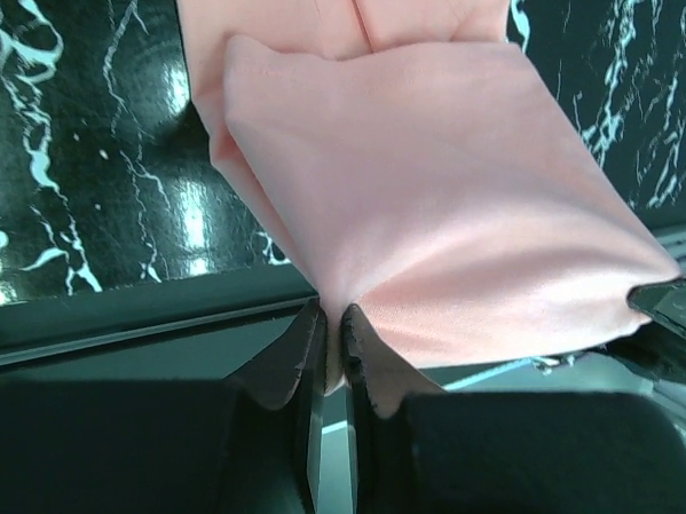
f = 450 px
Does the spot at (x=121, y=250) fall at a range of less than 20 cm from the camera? no
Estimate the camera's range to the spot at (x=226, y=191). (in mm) 282 mm
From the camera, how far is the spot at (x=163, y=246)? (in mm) 276 mm
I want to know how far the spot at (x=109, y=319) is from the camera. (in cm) 27.7 cm
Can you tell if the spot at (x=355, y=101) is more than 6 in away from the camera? yes
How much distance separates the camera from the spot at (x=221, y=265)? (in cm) 29.8 cm
